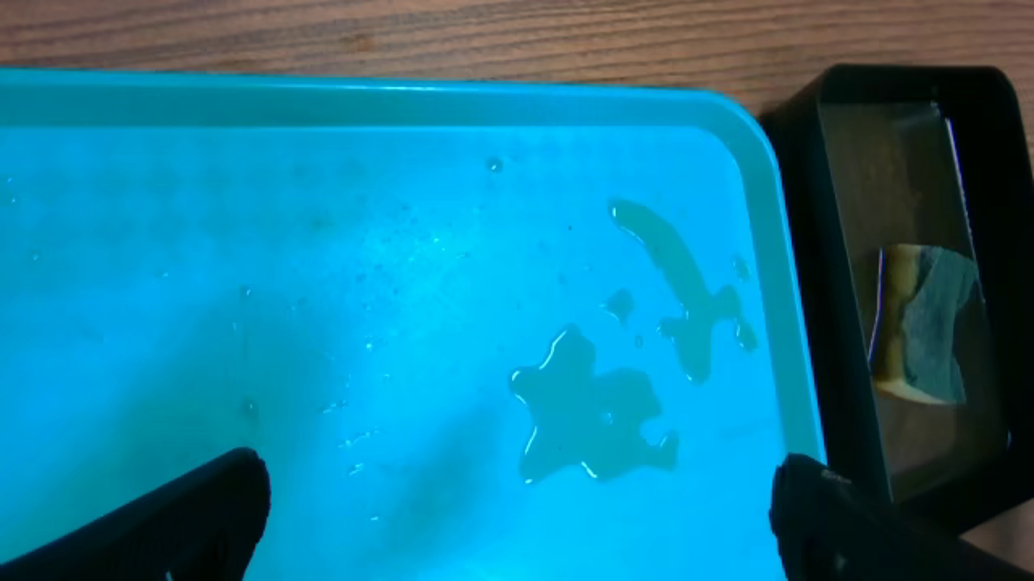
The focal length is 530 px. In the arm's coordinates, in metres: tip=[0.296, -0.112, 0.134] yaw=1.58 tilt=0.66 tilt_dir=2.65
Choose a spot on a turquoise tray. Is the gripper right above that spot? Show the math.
Turquoise tray: at (432, 288)
Going straight down, the gripper lands at: (400, 403)
Offset right in the picture: about 0.012 m
Offset up in the picture: about 0.050 m
Picture right, in the arm's axes = (cos(yaw), sin(yaw)) = (cos(1.58), sin(1.58)) = (-0.009, 1.000)
Picture up, in the arm's axes = (-sin(yaw), cos(yaw)) = (-1.000, -0.009)
Move = offset right * picture right + offset up * picture up = 0.012 * (-0.009, 1.000) + 0.050 * (-1.000, -0.009) = (-0.050, 0.012) m
Target = tip + move = (0.296, -0.112) + (-0.050, 0.012) = (0.246, -0.100) m
Length of the move = sqrt((-0.050)^2 + 0.012^2) = 0.051 m
Lined up (within 0.02 m)? 0.051 >= 0.02, so no
